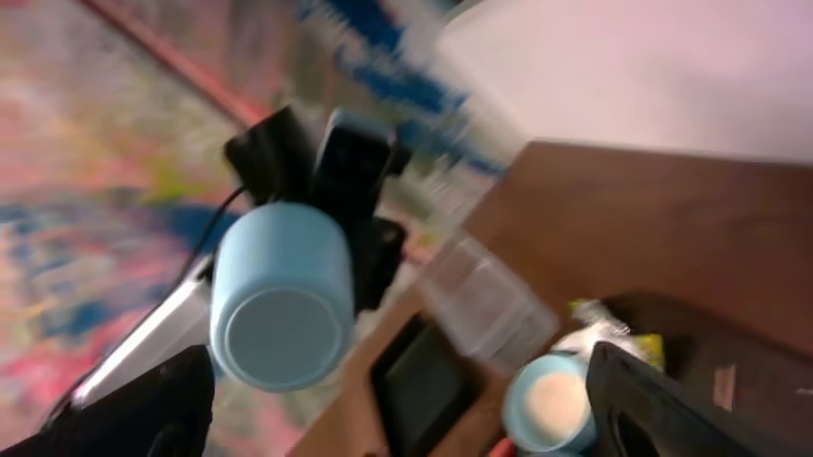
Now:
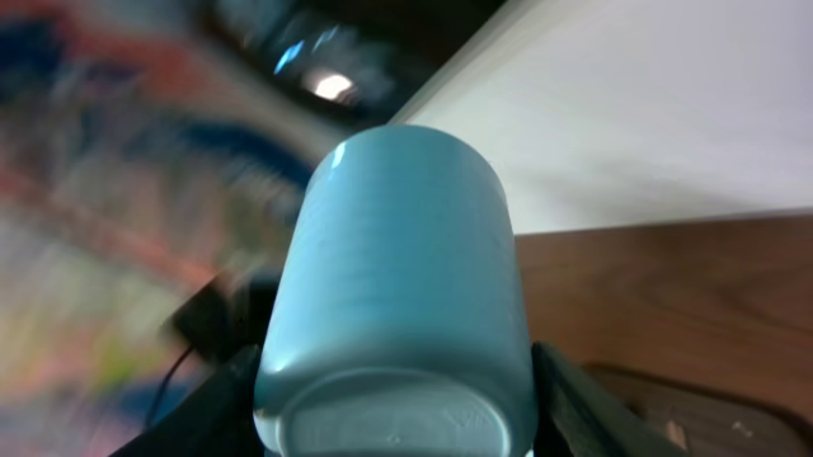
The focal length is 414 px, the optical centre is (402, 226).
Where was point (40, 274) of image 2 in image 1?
[107, 70]
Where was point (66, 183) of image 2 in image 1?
out of view
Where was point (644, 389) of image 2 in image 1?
[704, 330]
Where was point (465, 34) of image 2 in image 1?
out of view
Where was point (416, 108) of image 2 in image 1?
out of view
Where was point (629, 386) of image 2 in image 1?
[687, 324]
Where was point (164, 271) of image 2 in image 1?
[225, 96]
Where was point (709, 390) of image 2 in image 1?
[786, 351]
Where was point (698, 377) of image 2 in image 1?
[776, 335]
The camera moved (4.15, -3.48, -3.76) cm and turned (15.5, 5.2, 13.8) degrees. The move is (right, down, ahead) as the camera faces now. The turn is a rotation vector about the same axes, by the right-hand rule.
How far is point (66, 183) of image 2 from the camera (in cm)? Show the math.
In image 1: out of view, so can't triangulate
Estimated depth ~ 89.5 cm
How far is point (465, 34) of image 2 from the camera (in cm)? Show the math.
In image 1: out of view, so can't triangulate
Estimated depth ~ 49.8 cm
